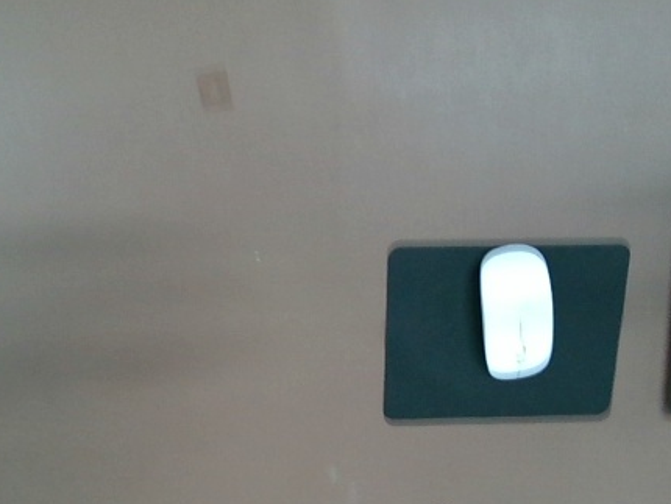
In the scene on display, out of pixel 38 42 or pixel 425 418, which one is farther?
pixel 425 418

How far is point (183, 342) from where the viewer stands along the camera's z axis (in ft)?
1.66

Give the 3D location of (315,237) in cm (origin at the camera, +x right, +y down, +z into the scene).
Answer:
(-1.7, -1.1, 50.2)

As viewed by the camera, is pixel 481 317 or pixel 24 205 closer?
pixel 24 205

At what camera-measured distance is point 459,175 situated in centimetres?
50.6

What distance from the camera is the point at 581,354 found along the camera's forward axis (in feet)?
1.79

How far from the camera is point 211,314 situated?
50.4 centimetres

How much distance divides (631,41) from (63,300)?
0.50m

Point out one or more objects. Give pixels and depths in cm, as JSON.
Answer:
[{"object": "mouse", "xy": [517, 311], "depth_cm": 51.4}]

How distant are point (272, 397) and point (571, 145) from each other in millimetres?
325

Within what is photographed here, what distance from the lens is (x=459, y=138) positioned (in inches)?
19.68

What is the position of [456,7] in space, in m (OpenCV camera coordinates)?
(0.091, -0.185, 0.481)

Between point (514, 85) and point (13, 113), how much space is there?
0.39 meters

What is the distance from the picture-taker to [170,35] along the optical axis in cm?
46.2

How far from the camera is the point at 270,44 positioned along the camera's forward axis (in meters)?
0.47

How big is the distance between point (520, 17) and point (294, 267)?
0.856 feet

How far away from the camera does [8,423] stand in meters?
0.50

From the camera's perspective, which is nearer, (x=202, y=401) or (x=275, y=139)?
(x=275, y=139)
